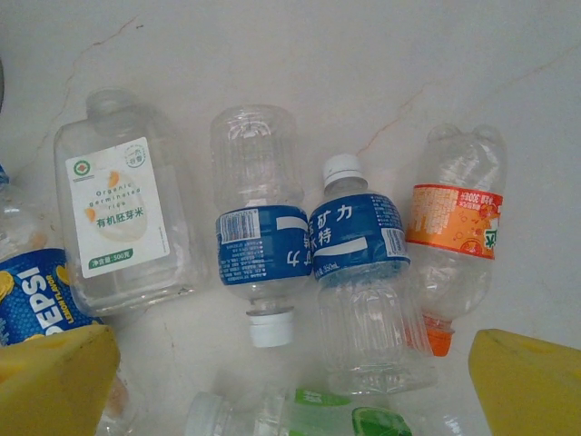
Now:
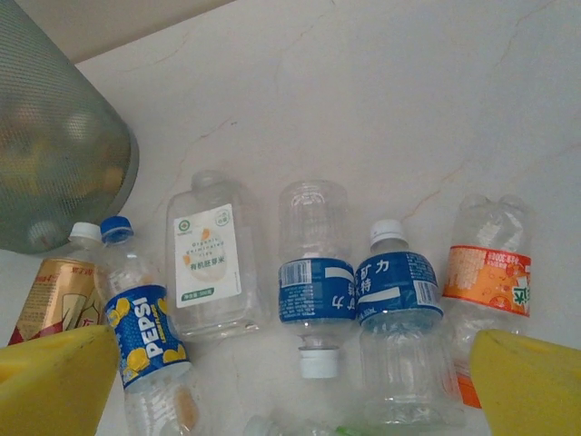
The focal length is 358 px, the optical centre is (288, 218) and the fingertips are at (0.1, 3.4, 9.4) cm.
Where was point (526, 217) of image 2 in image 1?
[501, 151]
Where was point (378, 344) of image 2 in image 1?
[342, 304]
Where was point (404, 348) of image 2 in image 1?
[373, 308]
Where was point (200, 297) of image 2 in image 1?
[114, 262]
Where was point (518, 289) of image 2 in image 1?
[490, 231]
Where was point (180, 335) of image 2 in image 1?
[92, 312]
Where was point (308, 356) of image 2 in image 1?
[259, 323]
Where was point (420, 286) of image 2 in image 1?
[389, 235]
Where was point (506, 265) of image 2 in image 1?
[479, 206]
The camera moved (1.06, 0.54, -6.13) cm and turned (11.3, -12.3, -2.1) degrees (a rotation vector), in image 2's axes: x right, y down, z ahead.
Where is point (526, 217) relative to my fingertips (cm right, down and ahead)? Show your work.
In image 1: (501, 151)
Lens distortion: small
Corrected for the turn = (501, 151) rotated by (-11.3, 12.3, 2.1) degrees = (619, 228)
Disparity in x = 619 − 526 = 93 px
Pixels from centre = 619 − 288 = 331 px
Depth = (focal length × move right − pixels from centre × move ahead) / disparity = (358 × 1.06 − 331 × (-6.13)) / 93 = (379.48 − (-2029.03)) / 93 = 2408.51 / 93 = 25.9 cm
Right of the camera ≈ 17.4 cm
Down from the camera ≈ -0.1 cm
Offset = (right, down, depth) − fingertips = (17.4, -0.1, 25.9) − (0.1, 3.4, 9.4) = (17.3, -3.5, 16.5) cm
If I closed now, would that point be between the fingertips? no
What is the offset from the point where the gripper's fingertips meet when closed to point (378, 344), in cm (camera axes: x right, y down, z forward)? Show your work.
In image 1: (342, 304)
Lens distortion: small
Corrected for the turn = (342, 304) rotated by (-11.3, 12.3, 2.1) degrees = (427, 395)
Disparity in y = 395 − 344 = 51 px
Pixels from centre = 395 − 218 = 177 px
Depth = (focal length × move down − pixels from centre × move ahead) / disparity = (358 × 0.54 − 177 × (-6.13)) / 51 = (193.32 − (-1085.01)) / 51 = 1278.33 / 51 = 25.1 cm
Right of the camera = (x − centre x) × depth / focal length = (378 − 288) × 25.1 / 358 = 6.3 cm
Down from the camera = (y − centre y) × depth / focal length = (344 − 218) × 25.1 / 358 = 8.8 cm
Offset = (right, down, depth) − fingertips = (6.3, 8.8, 25.1) − (0.1, 3.4, 9.4) = (6.2, 5.4, 15.7) cm
If I closed now, would that point be between the fingertips? no
